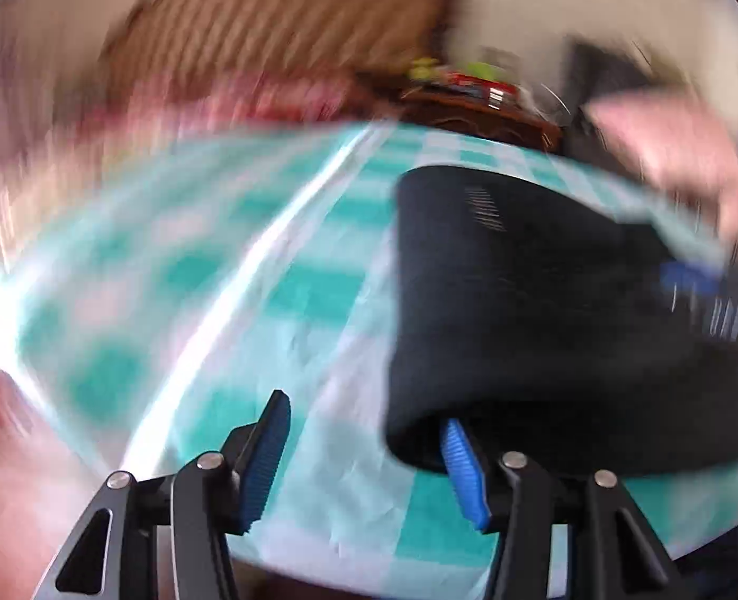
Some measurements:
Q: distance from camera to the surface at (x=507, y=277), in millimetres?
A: about 144 mm
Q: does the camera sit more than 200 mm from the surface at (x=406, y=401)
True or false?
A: false
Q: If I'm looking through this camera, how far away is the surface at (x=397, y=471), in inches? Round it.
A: about 5 in
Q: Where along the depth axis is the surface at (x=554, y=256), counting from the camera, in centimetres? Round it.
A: about 17 cm
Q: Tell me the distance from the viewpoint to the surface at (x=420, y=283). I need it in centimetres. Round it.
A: about 15 cm
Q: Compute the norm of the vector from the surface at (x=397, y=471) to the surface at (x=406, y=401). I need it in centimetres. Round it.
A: about 5 cm
